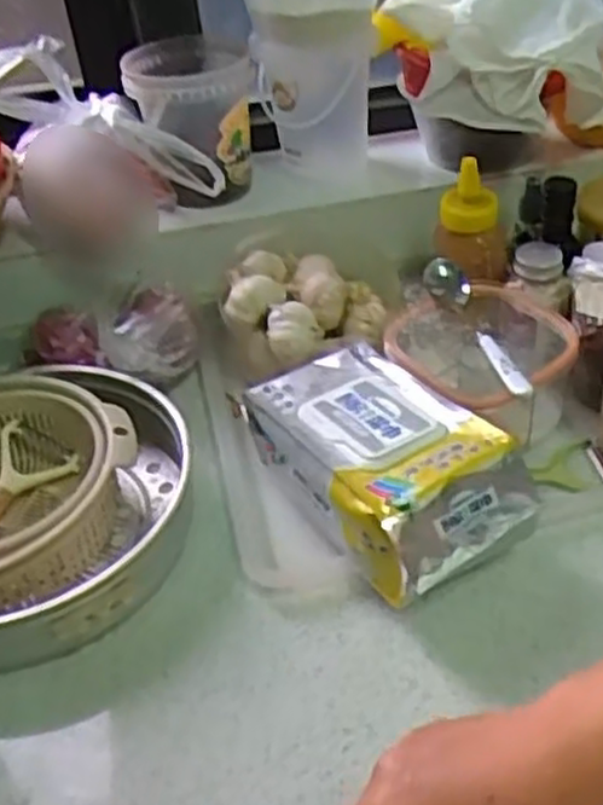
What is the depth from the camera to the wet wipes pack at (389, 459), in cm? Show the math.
Opposite edges: (314, 359), (475, 567)
Real size across the line of sight: about 19.8 cm
Size in the image = sqrt((475 - 314)^2 + (567 - 359)^2) = 263 px
Focal length: about 900 px
Depth = focal length * real size / size in the image = 900 * 19.8 / 263 = 67.8 cm
